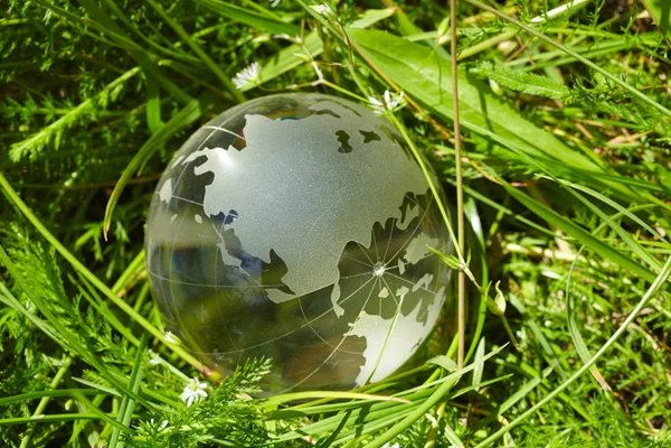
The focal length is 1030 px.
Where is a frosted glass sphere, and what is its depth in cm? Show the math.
Location: (298, 244)
Edges: (175, 157), (427, 334)
Size in pixels = √((427 − 175)² + (334 − 157)²) = 308 px
Actual size ≈ 7.7 cm
Depth = focal length × actual size / size in pixels = 1030 × 7.7 / 308 = 25.8 cm
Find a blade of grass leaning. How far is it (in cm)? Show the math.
Location: (478, 109)
Edges: (348, 30), (639, 198)
Size in pixels = √((639 − 348)² + (198 − 30)²) = 336 px
Actual size ≈ 9.8 cm
Depth = focal length × actual size / size in pixels = 1030 × 9.8 / 336 = 30.0 cm
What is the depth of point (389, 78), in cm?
30.1
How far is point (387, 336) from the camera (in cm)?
25.9
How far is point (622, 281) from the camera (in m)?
0.303
